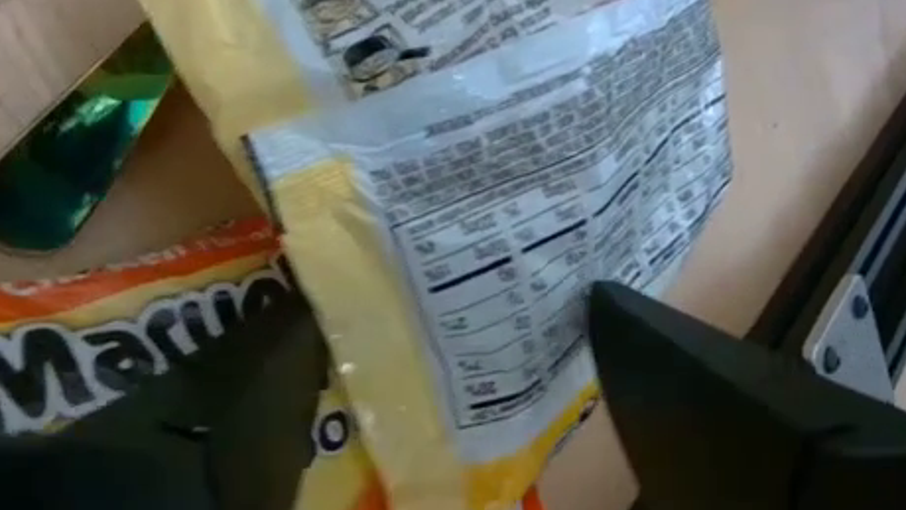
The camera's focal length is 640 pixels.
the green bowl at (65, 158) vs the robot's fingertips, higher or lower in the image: higher
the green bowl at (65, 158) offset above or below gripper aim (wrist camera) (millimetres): 24 up
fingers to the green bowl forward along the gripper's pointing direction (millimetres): 8
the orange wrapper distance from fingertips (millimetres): 65
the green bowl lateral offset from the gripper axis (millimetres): 67 left
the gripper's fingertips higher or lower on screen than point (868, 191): lower
